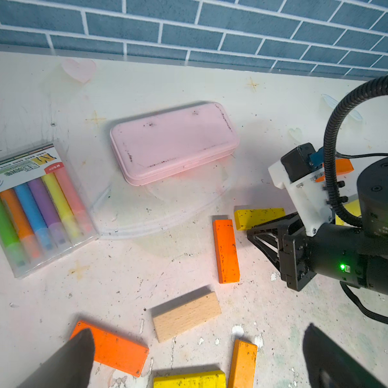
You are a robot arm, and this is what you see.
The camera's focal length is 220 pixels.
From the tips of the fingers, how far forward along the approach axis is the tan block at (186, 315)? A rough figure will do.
Ignoring sideways offset, the tan block at (186, 315) is ahead of the fingertips along the approach axis by 5 inches.

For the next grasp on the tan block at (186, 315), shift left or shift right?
Aligning the TCP with the tan block at (186, 315) requires a shift to the left.

